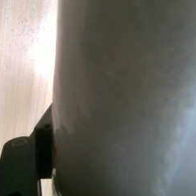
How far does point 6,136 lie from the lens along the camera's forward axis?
195 mm

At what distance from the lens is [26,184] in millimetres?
52

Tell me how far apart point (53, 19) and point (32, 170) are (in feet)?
0.718

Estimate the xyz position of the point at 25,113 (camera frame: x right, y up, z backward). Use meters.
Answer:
(-0.089, -0.019, -0.219)

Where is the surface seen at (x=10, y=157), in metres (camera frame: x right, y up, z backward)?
(-0.031, -0.021, -0.062)

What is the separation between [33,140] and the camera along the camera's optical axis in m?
0.073

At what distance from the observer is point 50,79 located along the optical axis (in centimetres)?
25.9

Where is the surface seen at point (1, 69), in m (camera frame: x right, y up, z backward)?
(-0.092, 0.027, -0.169)

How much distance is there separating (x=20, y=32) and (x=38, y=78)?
2.51 inches

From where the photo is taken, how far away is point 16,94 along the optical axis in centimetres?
19.5

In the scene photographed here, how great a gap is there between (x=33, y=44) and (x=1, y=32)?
0.047 metres

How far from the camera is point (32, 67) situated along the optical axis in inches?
8.34

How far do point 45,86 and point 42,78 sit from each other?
0.61 inches

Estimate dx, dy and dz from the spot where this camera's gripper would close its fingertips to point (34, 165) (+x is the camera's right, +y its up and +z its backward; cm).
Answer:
(-3.0, -1.6, 5.3)

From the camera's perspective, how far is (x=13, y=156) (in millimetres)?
63

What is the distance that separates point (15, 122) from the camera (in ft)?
0.670

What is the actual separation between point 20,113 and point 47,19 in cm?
12.0

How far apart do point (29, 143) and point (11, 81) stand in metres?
0.134

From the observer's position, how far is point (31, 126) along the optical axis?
0.777ft
